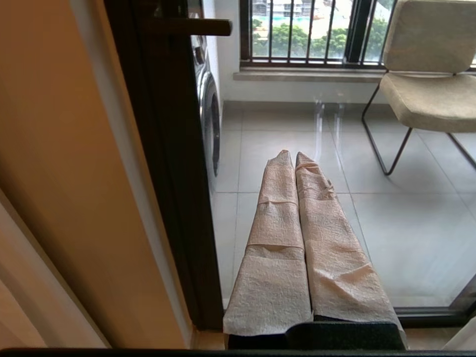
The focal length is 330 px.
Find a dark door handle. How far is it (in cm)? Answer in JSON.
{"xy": [196, 26], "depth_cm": 40.1}
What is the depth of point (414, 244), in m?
1.398
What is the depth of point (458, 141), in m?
1.847
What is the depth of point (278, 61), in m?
1.946
